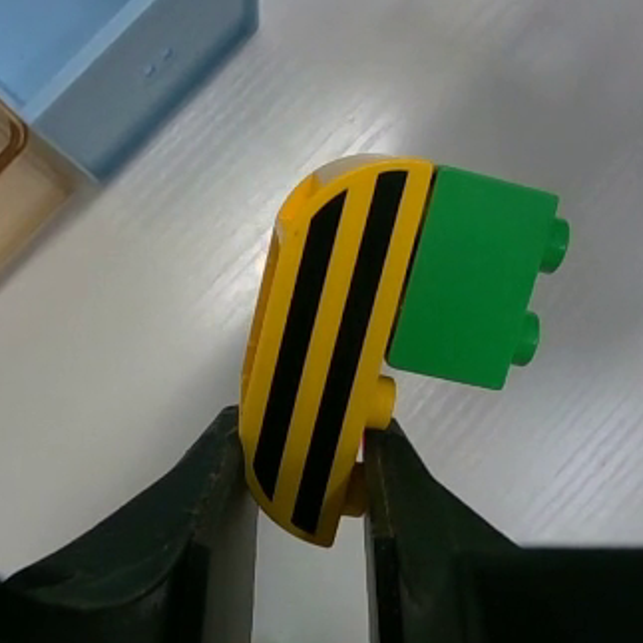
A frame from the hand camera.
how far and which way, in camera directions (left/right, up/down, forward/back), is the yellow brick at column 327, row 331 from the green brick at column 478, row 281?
23 millimetres left, 7 millimetres down and 0 millimetres forward
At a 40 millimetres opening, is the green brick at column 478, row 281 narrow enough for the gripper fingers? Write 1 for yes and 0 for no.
1
